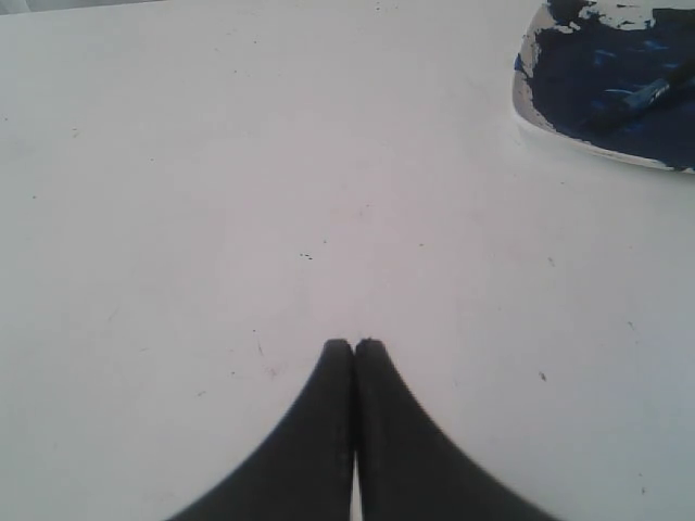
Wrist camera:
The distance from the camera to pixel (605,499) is 0.22 m.
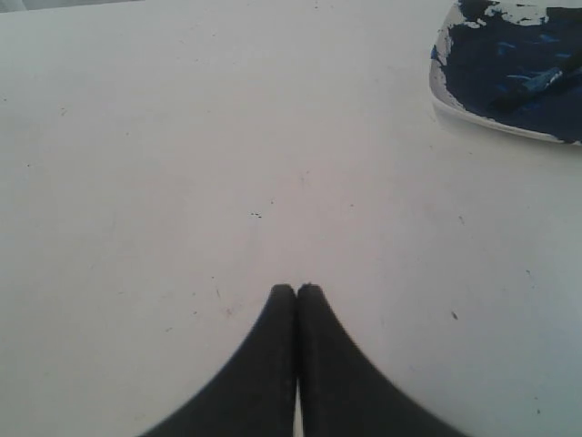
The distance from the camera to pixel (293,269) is 0.30 m.
